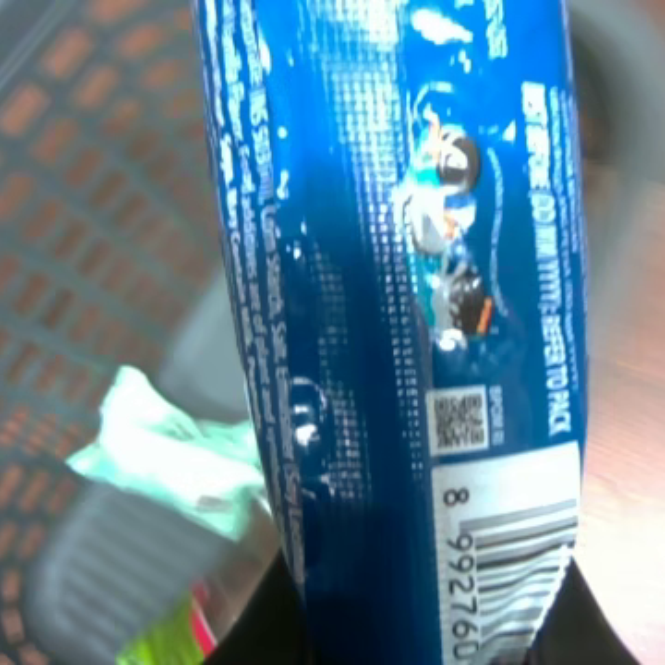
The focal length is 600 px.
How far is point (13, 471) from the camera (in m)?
0.36
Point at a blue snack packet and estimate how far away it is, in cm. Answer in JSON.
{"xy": [392, 108], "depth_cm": 6.3}
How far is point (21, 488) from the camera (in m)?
0.38
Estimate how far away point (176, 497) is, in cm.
39.7
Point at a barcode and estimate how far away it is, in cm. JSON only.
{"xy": [457, 405], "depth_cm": 6.4}
